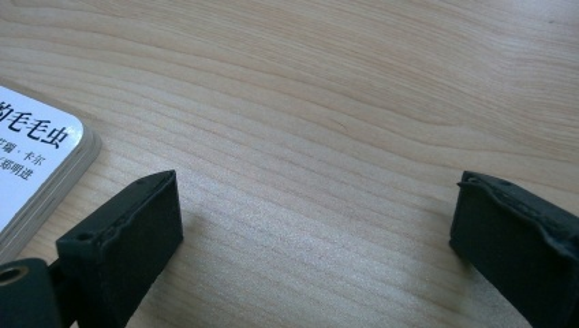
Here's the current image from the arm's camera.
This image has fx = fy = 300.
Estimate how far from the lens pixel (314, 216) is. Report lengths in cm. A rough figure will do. 10 cm.
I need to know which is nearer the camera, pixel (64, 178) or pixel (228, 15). Pixel (64, 178).
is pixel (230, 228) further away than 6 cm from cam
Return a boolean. True
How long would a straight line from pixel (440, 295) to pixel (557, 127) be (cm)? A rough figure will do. 8 cm.
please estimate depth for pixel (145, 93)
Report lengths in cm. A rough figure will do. 12 cm.
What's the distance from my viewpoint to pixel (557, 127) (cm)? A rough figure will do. 12 cm.
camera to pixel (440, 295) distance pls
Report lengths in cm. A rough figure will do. 9 cm.
